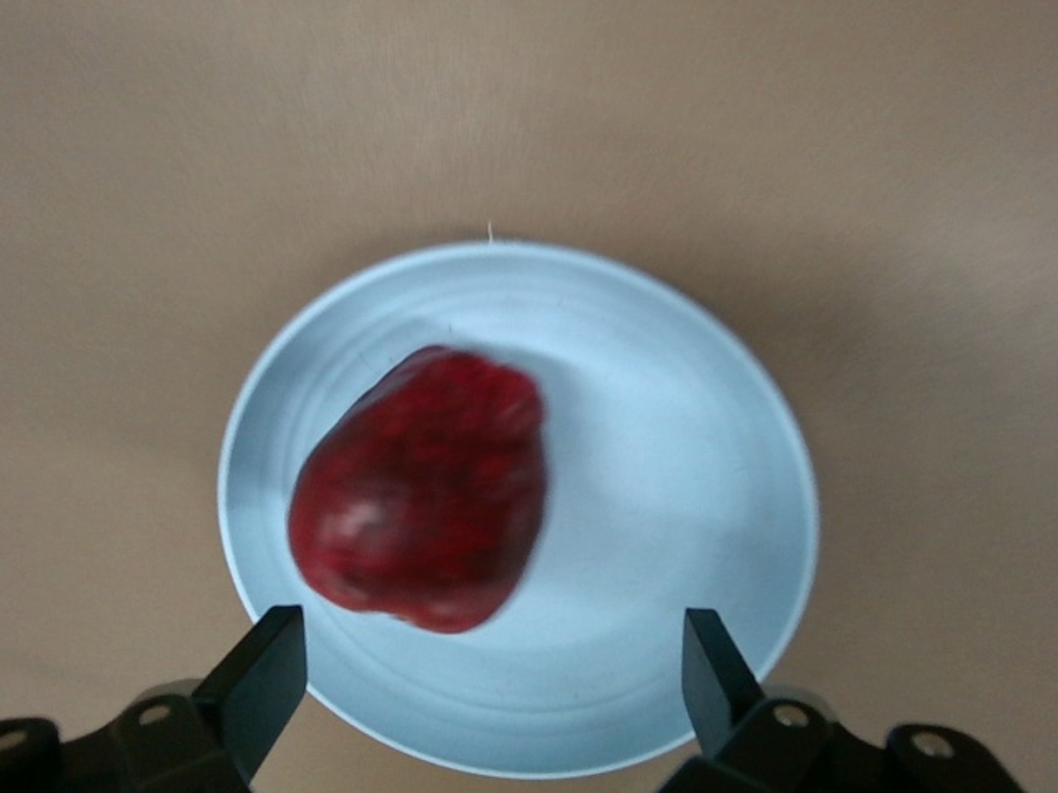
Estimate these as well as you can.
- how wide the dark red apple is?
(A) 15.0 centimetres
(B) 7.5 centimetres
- (B)
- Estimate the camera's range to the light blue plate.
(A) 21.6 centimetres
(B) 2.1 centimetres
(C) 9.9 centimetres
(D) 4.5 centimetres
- (A)
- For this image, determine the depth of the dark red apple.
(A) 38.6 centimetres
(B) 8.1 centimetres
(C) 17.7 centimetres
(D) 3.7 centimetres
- (C)
